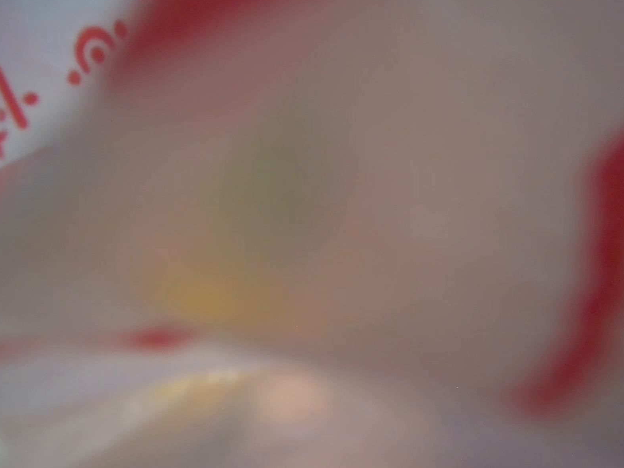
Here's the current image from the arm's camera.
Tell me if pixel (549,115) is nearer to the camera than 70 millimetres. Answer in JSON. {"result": false}
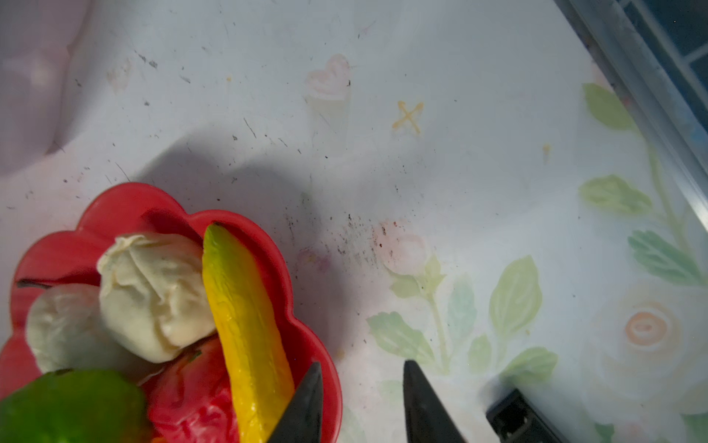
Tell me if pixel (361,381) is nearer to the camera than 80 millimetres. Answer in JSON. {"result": false}
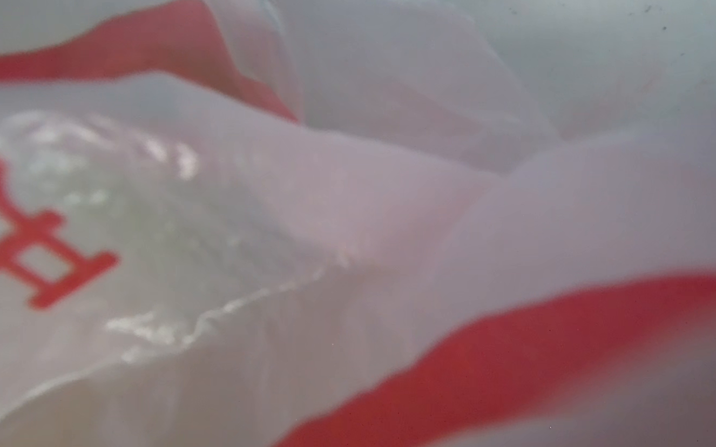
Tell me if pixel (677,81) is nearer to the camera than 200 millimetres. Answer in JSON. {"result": true}
